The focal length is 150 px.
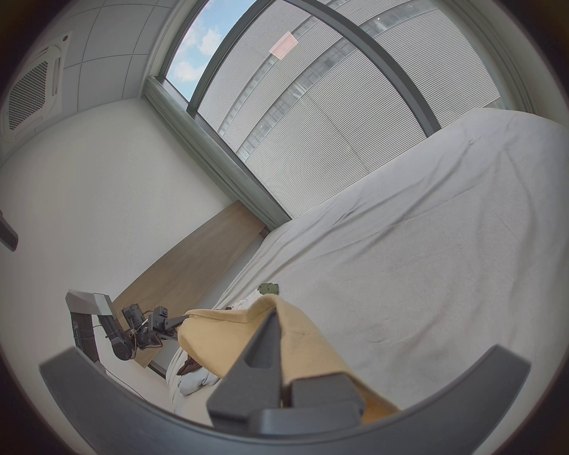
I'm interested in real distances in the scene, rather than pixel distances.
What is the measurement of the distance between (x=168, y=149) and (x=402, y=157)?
6.418 feet

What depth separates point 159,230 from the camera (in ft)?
3.093

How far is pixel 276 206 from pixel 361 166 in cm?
80.0

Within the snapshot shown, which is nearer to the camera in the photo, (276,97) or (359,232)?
(359,232)

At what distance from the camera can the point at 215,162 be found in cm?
129.5

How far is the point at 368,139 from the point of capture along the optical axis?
89.1cm

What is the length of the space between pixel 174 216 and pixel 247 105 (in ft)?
3.640

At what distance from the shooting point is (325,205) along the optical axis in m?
1.034

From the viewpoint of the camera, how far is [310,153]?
111.9 centimetres

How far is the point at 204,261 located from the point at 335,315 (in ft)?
3.315

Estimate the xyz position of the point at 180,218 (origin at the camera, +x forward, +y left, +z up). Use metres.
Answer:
(1.095, 0.831, 0.077)

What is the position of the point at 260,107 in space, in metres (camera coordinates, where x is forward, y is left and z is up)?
(1.058, 0.188, 0.989)

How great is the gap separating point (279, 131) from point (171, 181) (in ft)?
3.386

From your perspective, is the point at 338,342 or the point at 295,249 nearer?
the point at 338,342

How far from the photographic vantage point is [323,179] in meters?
1.183

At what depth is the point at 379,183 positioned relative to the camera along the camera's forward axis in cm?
66.3

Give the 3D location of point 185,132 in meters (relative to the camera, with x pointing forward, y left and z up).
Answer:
(1.195, 0.965, 0.938)

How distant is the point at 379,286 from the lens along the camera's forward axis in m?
0.279

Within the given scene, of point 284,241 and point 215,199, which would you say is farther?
point 215,199

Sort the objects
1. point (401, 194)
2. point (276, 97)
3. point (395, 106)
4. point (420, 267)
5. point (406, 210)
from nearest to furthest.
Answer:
point (420, 267) < point (406, 210) < point (401, 194) < point (395, 106) < point (276, 97)

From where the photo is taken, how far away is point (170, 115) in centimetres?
112.5

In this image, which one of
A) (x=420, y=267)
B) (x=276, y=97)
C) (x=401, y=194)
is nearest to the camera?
(x=420, y=267)

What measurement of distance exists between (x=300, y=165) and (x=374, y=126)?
0.628m
